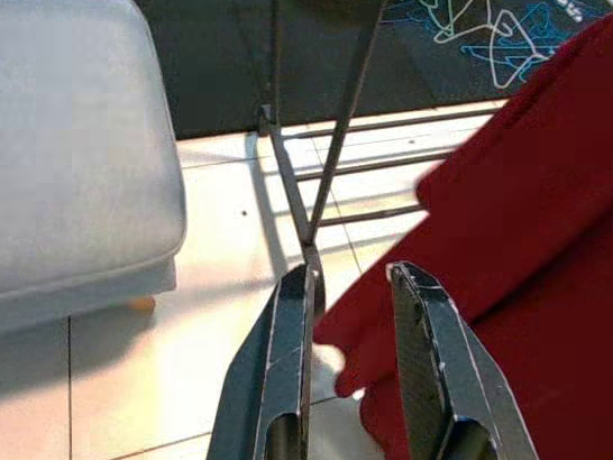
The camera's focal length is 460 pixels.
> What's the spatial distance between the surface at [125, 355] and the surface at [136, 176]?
Straight line: 0.382 m.
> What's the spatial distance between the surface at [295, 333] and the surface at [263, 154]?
Straight line: 1.008 m.
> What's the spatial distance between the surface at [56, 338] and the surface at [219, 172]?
Straight line: 0.445 m.
